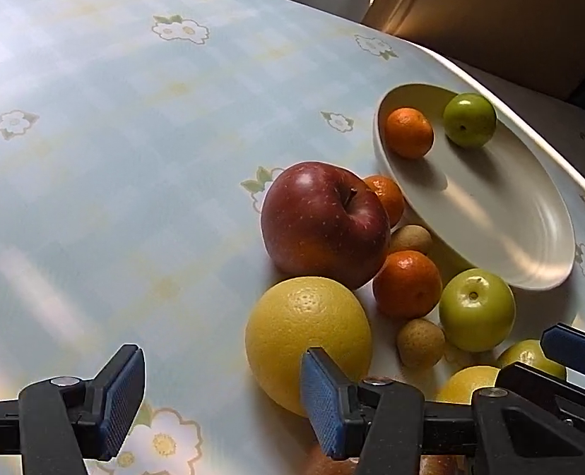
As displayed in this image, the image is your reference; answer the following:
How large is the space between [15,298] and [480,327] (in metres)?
0.24

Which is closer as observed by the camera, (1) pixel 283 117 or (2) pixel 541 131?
(1) pixel 283 117

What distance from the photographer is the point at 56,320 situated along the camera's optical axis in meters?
0.22

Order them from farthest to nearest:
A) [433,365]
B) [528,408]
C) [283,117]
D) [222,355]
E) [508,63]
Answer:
[508,63] → [283,117] → [433,365] → [222,355] → [528,408]

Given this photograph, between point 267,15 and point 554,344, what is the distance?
1.169 ft

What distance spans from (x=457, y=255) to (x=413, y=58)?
27.2 cm

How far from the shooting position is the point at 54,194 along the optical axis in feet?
0.82

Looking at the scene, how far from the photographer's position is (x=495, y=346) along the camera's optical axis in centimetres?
29.2

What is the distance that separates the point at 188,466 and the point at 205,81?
0.25 metres

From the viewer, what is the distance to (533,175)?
430 millimetres

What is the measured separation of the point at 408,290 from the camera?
0.914 ft

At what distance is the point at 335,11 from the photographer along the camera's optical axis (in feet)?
2.33

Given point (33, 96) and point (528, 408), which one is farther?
point (33, 96)

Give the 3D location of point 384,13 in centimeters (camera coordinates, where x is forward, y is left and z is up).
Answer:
(56.3, -11.1, 25.7)

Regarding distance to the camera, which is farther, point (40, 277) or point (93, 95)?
point (93, 95)

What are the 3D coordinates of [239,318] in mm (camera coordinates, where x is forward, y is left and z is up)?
(257, 26, -40)

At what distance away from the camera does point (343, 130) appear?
1.246ft

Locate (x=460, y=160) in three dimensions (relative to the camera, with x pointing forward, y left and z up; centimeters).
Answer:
(41.5, -13.9, 6.2)

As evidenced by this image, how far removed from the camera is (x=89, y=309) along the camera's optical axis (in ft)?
0.74

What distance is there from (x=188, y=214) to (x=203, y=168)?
0.122ft

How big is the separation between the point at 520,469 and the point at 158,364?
0.605ft

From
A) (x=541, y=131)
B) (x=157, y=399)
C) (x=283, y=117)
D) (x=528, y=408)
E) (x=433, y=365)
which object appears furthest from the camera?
(x=541, y=131)

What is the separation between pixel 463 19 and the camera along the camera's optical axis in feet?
1.80
